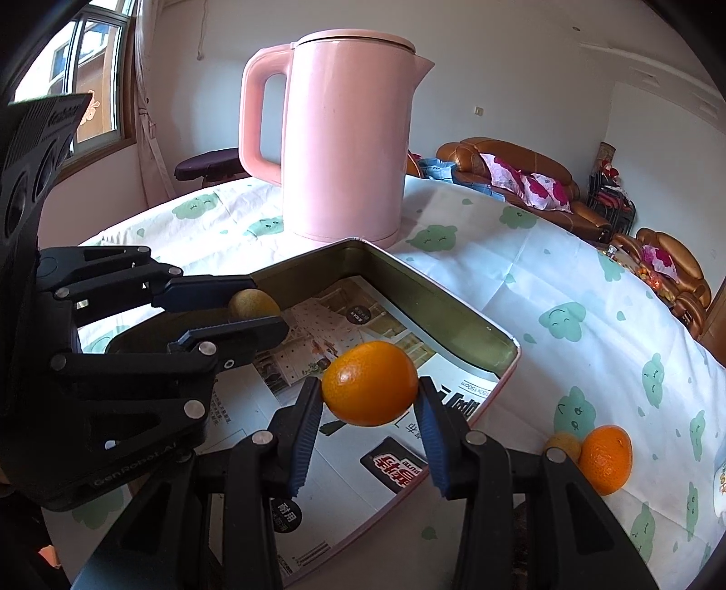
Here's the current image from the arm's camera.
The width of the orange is 4 cm.
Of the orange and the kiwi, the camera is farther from the kiwi.
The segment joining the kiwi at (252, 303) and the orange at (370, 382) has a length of 7 cm.
